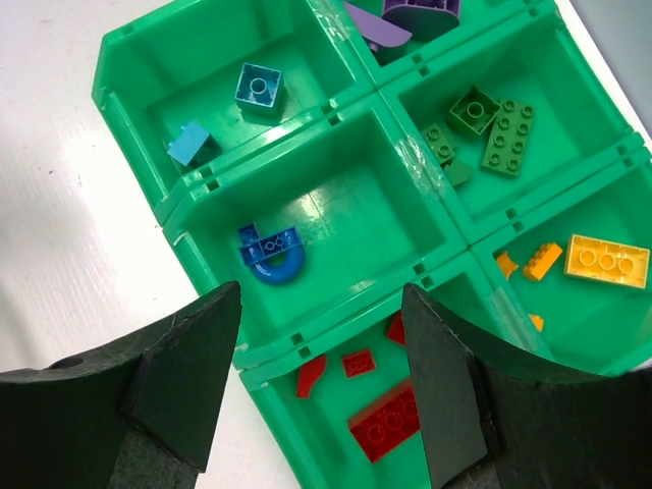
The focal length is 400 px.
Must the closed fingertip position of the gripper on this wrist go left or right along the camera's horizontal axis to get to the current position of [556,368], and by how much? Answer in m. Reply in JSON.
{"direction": "right", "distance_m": 0.046}

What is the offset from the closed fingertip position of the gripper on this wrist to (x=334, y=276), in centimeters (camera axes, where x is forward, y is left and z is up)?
(18.0, -0.6, -0.9)

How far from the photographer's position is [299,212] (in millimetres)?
333

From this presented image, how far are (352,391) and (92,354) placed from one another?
0.264m

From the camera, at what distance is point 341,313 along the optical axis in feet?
0.825

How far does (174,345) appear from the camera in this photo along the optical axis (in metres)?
0.091

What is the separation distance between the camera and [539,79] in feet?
1.120

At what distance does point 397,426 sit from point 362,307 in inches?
4.40

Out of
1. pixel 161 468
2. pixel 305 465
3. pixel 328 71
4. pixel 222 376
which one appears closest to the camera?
pixel 161 468

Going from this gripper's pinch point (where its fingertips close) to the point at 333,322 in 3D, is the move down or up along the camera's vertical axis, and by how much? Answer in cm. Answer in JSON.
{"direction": "down", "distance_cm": 3.1}

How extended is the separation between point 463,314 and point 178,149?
247 millimetres

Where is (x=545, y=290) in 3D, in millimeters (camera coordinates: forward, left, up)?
(332, -177, -40)

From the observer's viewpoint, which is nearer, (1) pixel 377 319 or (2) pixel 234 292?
(2) pixel 234 292

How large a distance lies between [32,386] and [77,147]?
1.155 feet

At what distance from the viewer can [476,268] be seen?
0.839 feet

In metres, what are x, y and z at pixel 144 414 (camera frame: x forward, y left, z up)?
(0.077, 0.037, -0.033)

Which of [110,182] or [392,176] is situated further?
[110,182]

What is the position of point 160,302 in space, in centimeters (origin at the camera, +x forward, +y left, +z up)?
(32.7, 14.2, -4.9)

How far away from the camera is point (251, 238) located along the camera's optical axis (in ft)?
1.056

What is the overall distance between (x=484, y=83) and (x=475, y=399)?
0.330 m

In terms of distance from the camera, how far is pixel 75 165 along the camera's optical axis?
1.097ft

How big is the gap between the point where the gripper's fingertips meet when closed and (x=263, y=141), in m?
0.145

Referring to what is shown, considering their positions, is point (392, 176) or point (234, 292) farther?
point (392, 176)

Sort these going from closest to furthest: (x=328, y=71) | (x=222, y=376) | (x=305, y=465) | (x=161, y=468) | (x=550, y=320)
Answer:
(x=161, y=468), (x=222, y=376), (x=305, y=465), (x=328, y=71), (x=550, y=320)

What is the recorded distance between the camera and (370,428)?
0.299 meters

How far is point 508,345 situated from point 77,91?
39.2 cm

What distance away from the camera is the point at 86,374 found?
65 mm
